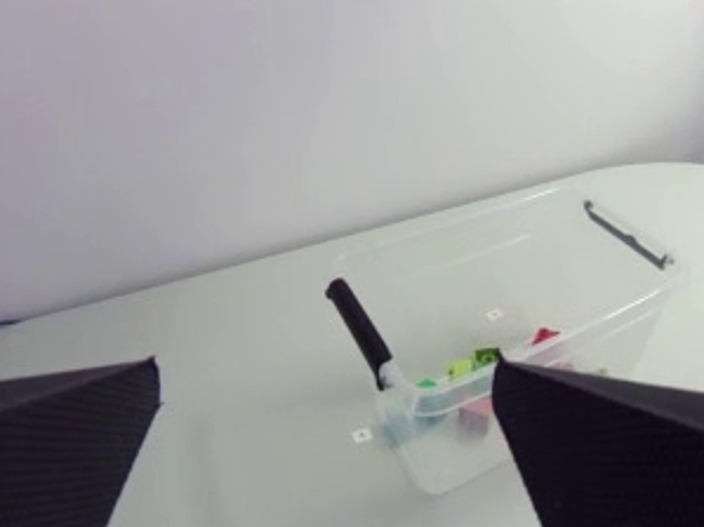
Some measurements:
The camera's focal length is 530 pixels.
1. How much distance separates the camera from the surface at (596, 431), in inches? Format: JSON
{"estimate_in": 2.8}
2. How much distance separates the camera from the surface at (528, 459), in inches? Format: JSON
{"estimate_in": 3.6}
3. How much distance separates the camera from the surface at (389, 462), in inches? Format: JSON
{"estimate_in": 19.3}
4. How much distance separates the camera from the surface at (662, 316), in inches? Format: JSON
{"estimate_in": 23.2}
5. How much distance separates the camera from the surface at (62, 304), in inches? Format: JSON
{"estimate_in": 29.9}
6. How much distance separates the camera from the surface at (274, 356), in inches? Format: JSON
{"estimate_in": 25.0}
